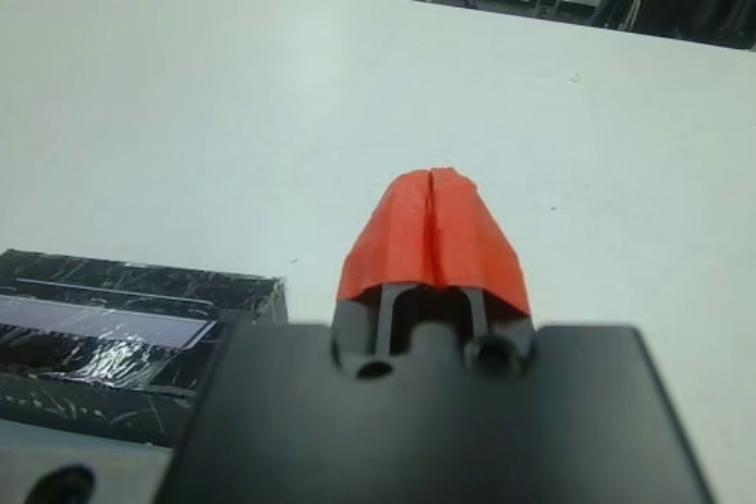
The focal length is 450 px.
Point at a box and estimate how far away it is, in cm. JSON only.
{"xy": [86, 346], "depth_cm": 13.6}
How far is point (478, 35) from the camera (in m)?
0.503
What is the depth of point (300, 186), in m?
0.255
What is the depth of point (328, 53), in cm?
41.6
